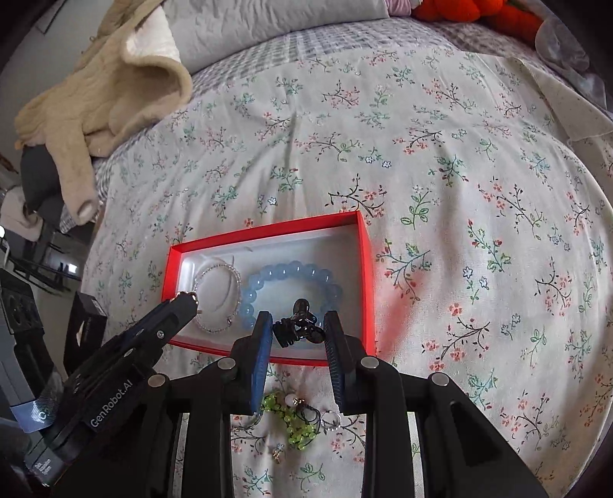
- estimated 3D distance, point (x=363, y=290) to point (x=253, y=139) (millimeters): 308
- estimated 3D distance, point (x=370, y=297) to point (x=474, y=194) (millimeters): 146
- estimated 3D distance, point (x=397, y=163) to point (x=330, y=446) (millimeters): 265
